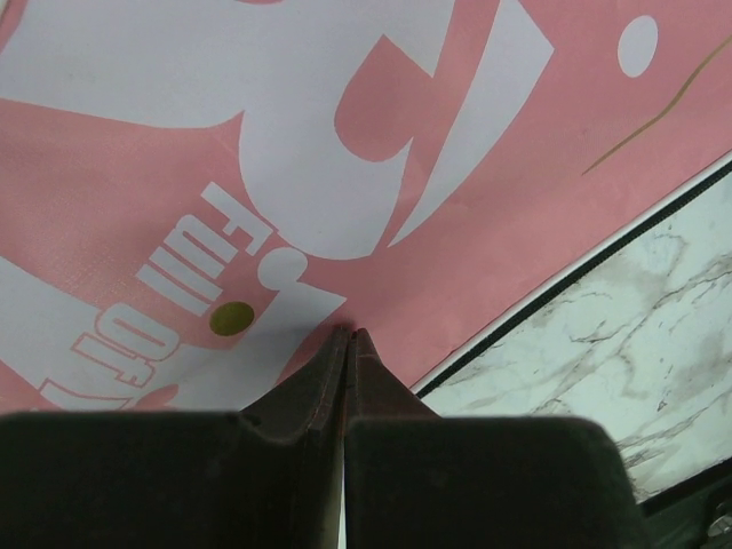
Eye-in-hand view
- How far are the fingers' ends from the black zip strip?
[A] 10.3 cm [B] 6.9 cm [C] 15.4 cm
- [A]
